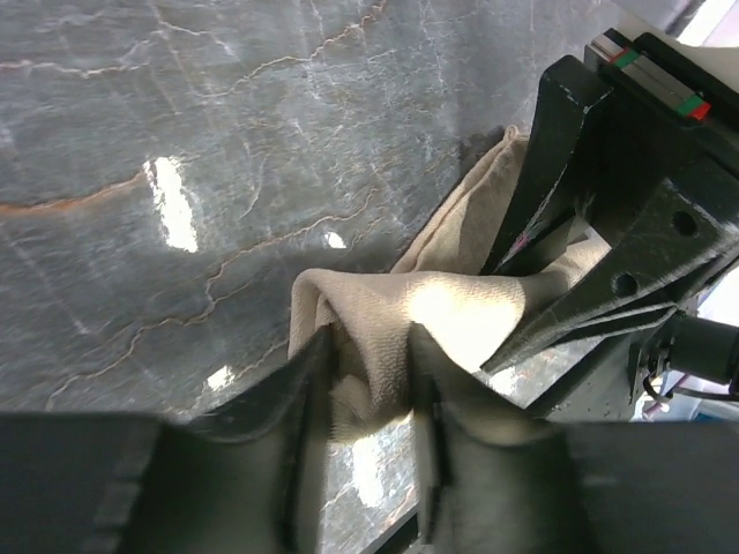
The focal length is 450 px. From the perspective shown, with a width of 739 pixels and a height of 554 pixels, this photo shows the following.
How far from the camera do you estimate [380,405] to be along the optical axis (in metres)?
0.129

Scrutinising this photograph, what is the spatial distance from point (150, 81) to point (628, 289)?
15.2 cm

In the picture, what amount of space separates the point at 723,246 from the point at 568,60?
2.73 inches

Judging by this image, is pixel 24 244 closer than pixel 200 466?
No

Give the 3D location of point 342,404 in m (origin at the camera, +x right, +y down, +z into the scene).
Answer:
(-0.010, 0.036, 0.130)

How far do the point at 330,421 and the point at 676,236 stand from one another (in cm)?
10.6

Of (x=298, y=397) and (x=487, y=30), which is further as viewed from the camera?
(x=487, y=30)

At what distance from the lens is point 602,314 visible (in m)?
0.176

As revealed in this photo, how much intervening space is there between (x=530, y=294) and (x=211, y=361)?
0.413 ft

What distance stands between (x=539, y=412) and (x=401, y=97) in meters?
0.248

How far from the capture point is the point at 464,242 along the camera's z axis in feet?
0.683

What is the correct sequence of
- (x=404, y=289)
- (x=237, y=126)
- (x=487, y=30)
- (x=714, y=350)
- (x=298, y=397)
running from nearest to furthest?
(x=298, y=397) → (x=237, y=126) → (x=404, y=289) → (x=487, y=30) → (x=714, y=350)

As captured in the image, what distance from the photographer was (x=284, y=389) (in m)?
0.092

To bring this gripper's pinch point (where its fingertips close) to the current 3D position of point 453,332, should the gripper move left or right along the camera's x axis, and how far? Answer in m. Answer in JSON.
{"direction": "right", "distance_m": 0.029}

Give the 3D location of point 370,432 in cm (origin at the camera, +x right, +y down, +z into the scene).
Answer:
(-0.2, 4.4, 13.0)

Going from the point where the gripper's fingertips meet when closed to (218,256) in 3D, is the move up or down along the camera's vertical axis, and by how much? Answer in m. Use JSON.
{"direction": "up", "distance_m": 0.025}

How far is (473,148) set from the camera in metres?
0.204

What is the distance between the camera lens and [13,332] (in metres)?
0.104

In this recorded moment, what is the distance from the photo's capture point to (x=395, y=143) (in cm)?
17.1

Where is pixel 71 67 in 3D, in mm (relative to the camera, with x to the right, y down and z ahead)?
(-68, -47, 100)

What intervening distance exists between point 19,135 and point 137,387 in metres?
0.069

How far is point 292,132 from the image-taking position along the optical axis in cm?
14.1

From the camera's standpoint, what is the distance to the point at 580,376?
14.20 inches

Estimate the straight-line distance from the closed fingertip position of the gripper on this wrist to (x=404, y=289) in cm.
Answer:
1.9

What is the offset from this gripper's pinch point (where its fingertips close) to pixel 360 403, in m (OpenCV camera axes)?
(-0.003, 0.017, -0.020)

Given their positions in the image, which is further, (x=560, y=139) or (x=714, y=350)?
(x=714, y=350)

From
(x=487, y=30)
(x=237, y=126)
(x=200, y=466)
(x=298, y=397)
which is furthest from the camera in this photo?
(x=487, y=30)
